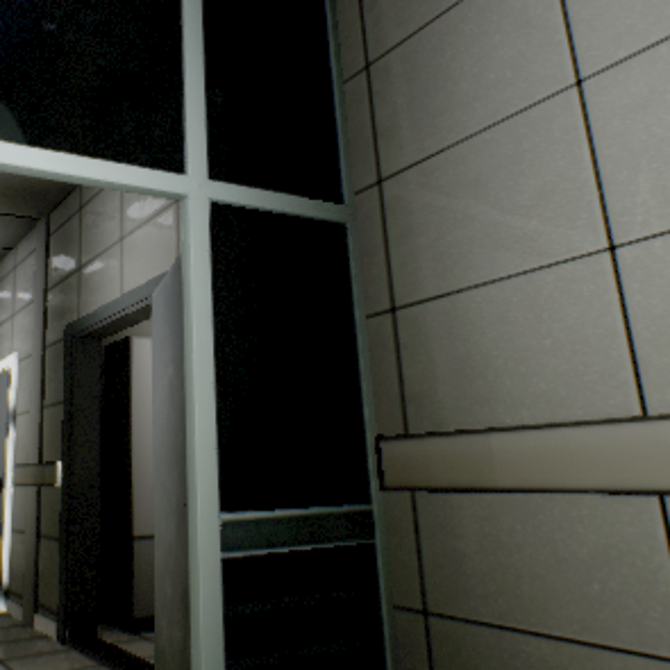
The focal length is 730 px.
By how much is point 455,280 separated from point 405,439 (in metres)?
0.55

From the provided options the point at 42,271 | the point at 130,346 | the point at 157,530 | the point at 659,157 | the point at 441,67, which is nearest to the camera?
the point at 659,157

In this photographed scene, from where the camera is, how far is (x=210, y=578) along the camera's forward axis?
220 centimetres

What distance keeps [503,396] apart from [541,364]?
0.16m

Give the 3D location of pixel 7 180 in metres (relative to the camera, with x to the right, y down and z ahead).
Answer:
(-2.52, -1.19, 5.17)

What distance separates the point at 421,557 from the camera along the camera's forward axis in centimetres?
253

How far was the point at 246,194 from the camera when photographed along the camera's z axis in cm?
252

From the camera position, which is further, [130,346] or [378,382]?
[130,346]

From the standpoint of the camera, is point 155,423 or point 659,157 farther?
point 155,423

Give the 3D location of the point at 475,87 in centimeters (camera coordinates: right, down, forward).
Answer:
(44, -82, 241)

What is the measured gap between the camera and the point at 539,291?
7.27ft

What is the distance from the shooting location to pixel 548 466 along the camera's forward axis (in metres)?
2.13

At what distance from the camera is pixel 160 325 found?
3.71 meters

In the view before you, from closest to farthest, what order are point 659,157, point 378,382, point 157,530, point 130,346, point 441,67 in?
point 659,157 < point 441,67 < point 378,382 < point 157,530 < point 130,346

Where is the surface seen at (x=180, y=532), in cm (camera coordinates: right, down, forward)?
(-68, 83, 317)

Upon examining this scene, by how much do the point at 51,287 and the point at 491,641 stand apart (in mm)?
4652

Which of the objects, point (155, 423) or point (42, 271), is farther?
point (42, 271)

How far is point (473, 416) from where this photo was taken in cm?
238

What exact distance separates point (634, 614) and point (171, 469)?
201 cm

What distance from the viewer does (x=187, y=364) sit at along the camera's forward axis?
2308 millimetres

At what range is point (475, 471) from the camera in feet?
7.59

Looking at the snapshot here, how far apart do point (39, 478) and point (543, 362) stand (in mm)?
4515

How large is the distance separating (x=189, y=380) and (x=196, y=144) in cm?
81
